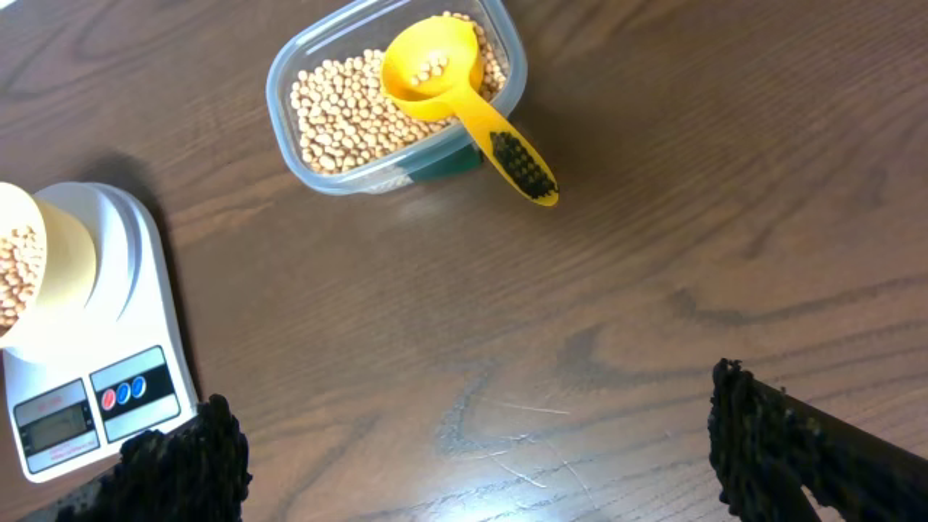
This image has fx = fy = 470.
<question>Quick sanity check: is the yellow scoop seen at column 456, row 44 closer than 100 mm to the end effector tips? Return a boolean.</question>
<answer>False</answer>
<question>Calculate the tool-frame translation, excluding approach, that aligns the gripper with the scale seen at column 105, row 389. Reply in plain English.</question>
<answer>The sideways and vertical offset from the gripper's axis to the scale seen at column 105, row 389 is 268 mm left and 164 mm down.</answer>
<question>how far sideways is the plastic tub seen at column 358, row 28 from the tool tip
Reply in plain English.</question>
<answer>Looks like 68 mm left.</answer>
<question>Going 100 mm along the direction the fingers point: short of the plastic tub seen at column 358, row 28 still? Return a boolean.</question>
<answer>True</answer>
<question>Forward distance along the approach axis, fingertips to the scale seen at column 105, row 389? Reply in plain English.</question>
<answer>205 mm or so.</answer>
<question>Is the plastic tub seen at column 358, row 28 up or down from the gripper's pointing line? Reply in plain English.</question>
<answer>In gripper coordinates, pointing straight at the plastic tub seen at column 358, row 28 requires the gripper to move up.</answer>
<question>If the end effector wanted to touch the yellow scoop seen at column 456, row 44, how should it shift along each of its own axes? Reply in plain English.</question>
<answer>Go 4 mm left, 71 mm up and 257 mm forward.</answer>
